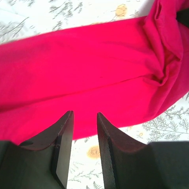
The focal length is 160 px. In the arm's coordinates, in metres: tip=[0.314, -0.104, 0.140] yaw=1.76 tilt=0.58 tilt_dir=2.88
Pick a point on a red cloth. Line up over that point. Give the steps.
Red cloth: pixel (80, 71)
Going straight down, the gripper lands at: (65, 82)
Error right in the image ≈ 0.027 m
Error up in the image ≈ 0.017 m
Image right, in the arm's axes = (cos(yaw), sin(yaw)) = (cos(1.76), sin(1.76)) = (-0.188, 0.982)
Image up, in the arm's axes = (-sin(yaw), cos(yaw)) = (-0.982, -0.188)
Move = error right × image right + error up × image up = 0.027 × (-0.188, 0.982) + 0.017 × (-0.982, -0.188) = (-0.022, 0.023) m
New position = tip + move = (0.314, -0.104) + (-0.022, 0.023) = (0.292, -0.081) m
Length of the move = √((-0.022)² + 0.023²) = 0.032 m
Lined up already (within 0.02 m)? 0.032 ≥ 0.02, so no
